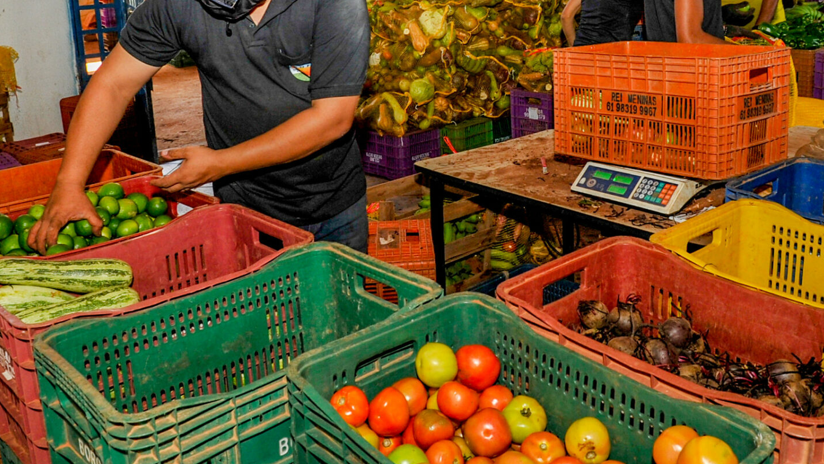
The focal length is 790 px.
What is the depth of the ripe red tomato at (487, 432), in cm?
155.6
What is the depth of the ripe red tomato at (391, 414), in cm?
160.3
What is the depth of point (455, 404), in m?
1.631
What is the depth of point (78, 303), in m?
2.002
